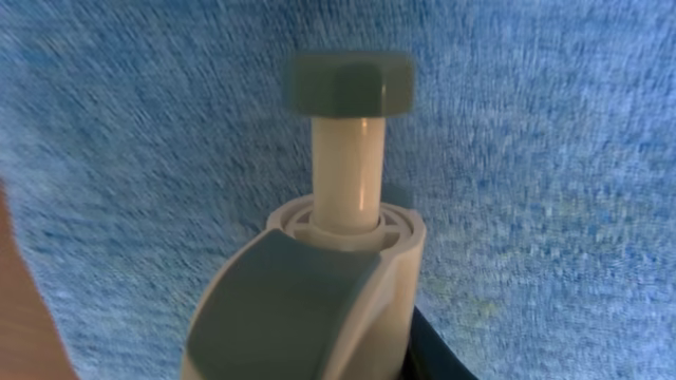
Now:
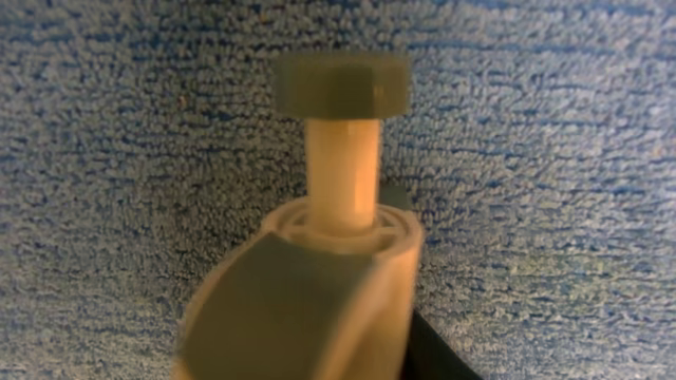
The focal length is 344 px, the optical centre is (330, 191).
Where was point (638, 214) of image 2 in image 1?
[660, 164]
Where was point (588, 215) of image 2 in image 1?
[616, 164]
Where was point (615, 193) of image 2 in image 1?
[640, 145]
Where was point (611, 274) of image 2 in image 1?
[633, 218]
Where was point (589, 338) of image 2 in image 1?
[612, 275]
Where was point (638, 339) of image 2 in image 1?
[655, 278]
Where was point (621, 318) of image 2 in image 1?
[641, 258]
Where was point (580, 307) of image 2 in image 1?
[605, 246]
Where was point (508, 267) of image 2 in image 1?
[544, 207]
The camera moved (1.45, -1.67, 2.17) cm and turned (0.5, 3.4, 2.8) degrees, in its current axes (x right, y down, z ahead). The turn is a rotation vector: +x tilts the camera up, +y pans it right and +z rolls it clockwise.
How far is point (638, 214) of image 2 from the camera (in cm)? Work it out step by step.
Same point in image 1: (660, 164)
Lens distortion: small
With the camera's turn undone = (660, 164) rotated by (-0.5, -3.4, -2.8) degrees = (621, 154)
Shift in y = 154 - 214 = -60 px
Pixels from centre = 154 - 191 = -37 px
Depth = (focal length × move down - pixels from centre × move ahead) / shift = (344 × (-1.67) - (-37) × 2.17) / (-60) = (-574.48 - (-80.29)) / (-60) = -494.19 / (-60) = 8.2 cm
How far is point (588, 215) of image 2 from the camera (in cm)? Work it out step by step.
Same point in image 1: (616, 164)
Lens distortion: small
With the camera's turn undone = (616, 164) rotated by (-0.5, -3.4, -2.8) degrees = (581, 155)
Shift in y = 155 - 215 = -60 px
Pixels from centre = 155 - 191 = -36 px
Depth = (focal length × move down - pixels from centre × move ahead) / shift = (344 × (-1.67) - (-36) × 2.17) / (-60) = (-574.48 - (-78.12)) / (-60) = -496.36 / (-60) = 8.3 cm
